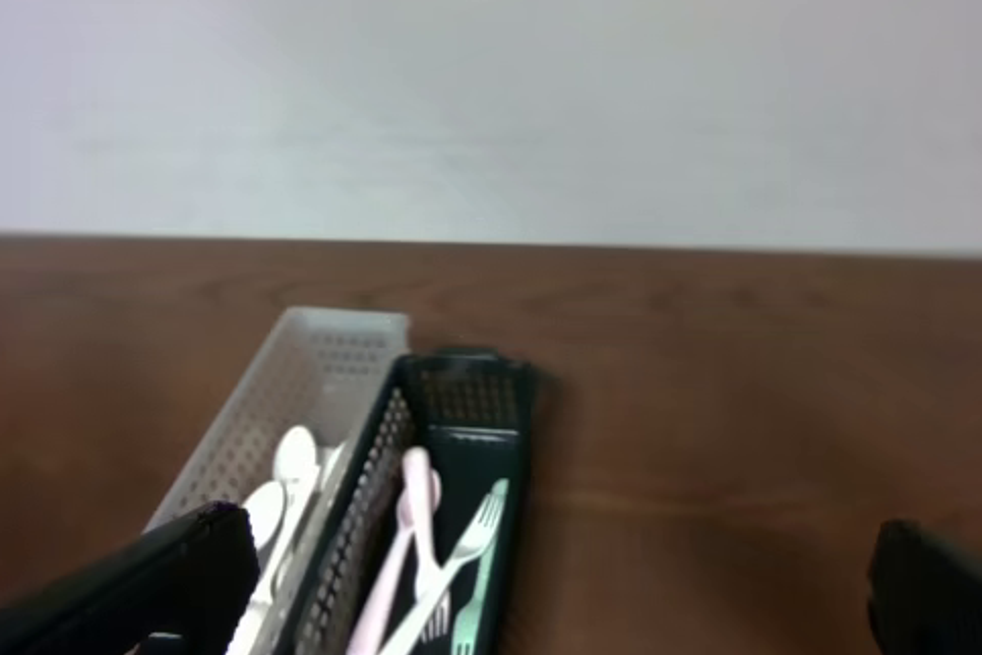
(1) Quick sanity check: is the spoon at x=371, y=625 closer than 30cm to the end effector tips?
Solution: nope
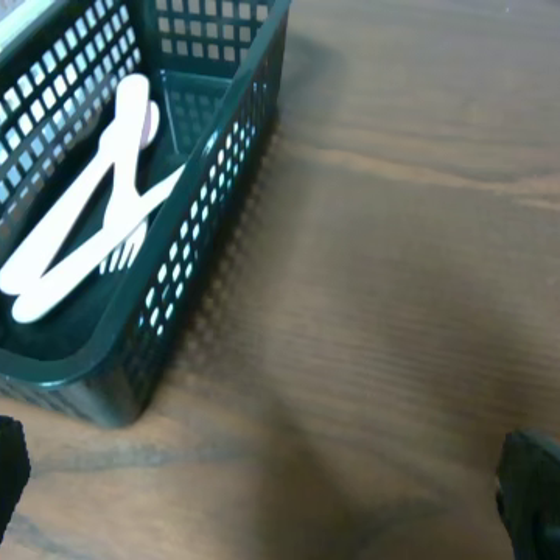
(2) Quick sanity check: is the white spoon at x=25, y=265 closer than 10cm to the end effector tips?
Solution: nope
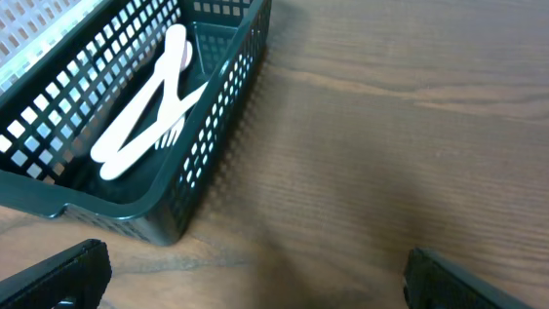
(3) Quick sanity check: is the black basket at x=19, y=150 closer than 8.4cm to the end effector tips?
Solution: nope
